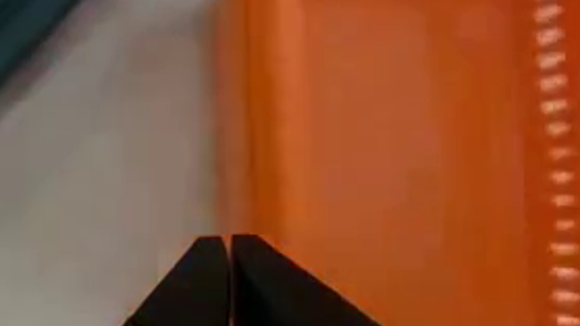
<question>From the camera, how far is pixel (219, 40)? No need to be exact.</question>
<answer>Approximately 23cm.</answer>
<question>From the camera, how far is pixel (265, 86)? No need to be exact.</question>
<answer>Approximately 17cm.</answer>
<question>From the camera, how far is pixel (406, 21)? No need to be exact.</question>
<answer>Approximately 25cm.</answer>
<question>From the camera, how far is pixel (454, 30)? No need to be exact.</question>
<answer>Approximately 25cm.</answer>
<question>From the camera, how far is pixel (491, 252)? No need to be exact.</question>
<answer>Approximately 25cm.</answer>
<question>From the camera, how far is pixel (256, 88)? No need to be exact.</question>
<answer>Approximately 18cm.</answer>
